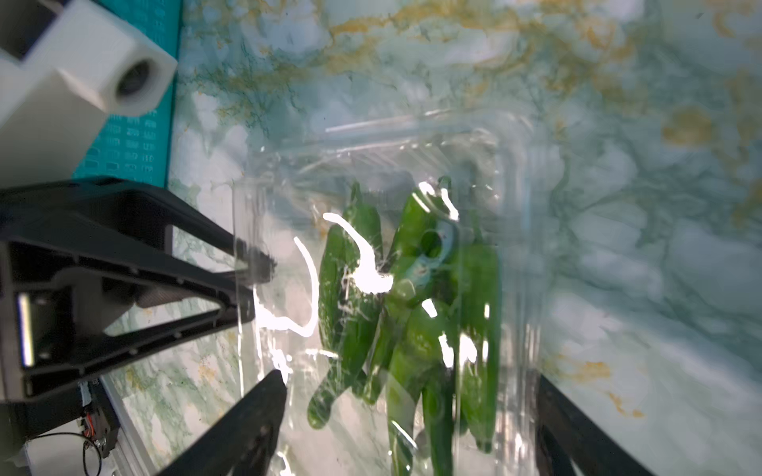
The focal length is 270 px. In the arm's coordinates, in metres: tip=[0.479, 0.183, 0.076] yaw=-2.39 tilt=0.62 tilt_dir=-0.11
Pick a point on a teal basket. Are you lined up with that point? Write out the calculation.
Teal basket: at (128, 152)
Spot straight below the gripper: (440, 328)
Offset right in the picture ≈ -0.299 m
Offset up in the picture ≈ 0.118 m
Picture right, in the arm's axes = (cos(yaw), sin(yaw)) = (cos(-2.39), sin(-2.39)) = (-0.731, -0.683)
Picture up, in the arm's axes = (-sin(yaw), cos(yaw)) = (0.683, -0.731)
Move = offset right · picture right + offset up · picture up = -0.299 · (-0.731, -0.683) + 0.118 · (0.683, -0.731) = (0.299, 0.118) m
Goal = tip + move = (0.479, 0.183) + (0.299, 0.118) = (0.778, 0.301) m
Distance to move = √(0.299² + 0.118²) = 0.321 m
Lined up (within 0.02 m)? 0.321 ≥ 0.02, so no
